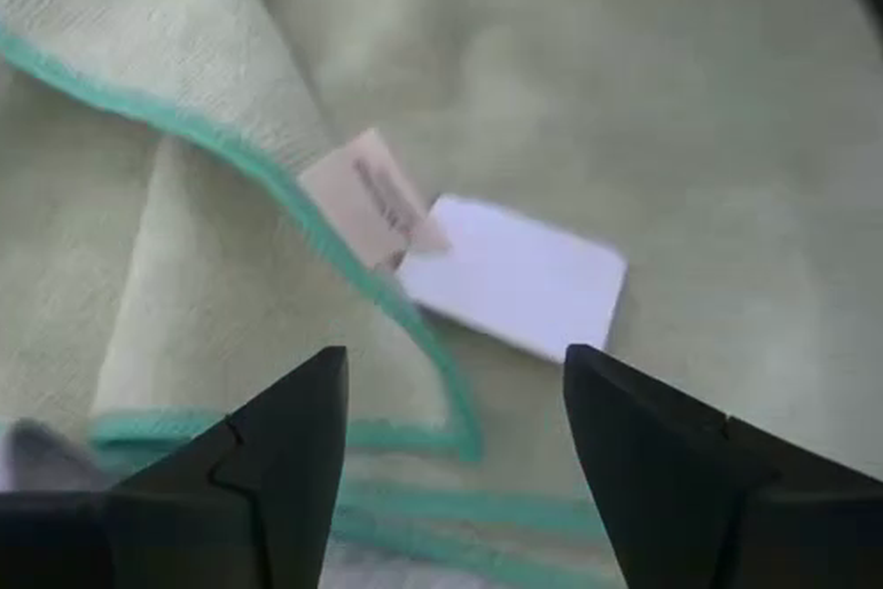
**Tell me if the beige tag is wider than 5 centimetres. (Y/N)**
N

**distance from camera to the white label (cm)? Roughly is fine.**
Estimated at 15 centimetres.

